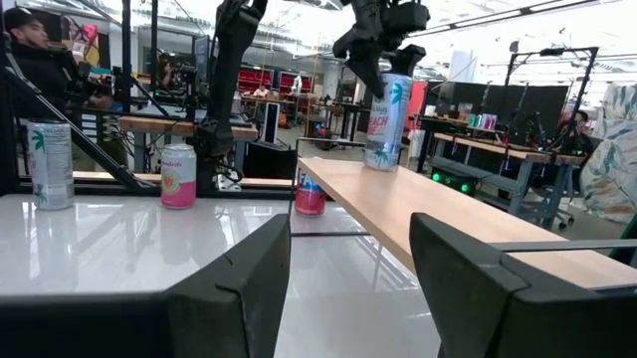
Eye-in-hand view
If the tall can @ (47, 132) were picked up and set down at the silver-topped blue can @ (388, 115), it would have traveled across the image to the right.
The tall can @ (47, 132) sits, compared with the red aluminium beverage can @ (311, 198), to the left in the photo.
the on-screen vertical direction for getting the tall can @ (47, 132) to the red aluminium beverage can @ (311, 198) is down
Vertical direction of the red aluminium beverage can @ (311, 198) from the silver-topped blue can @ (388, 115) in the frame: down
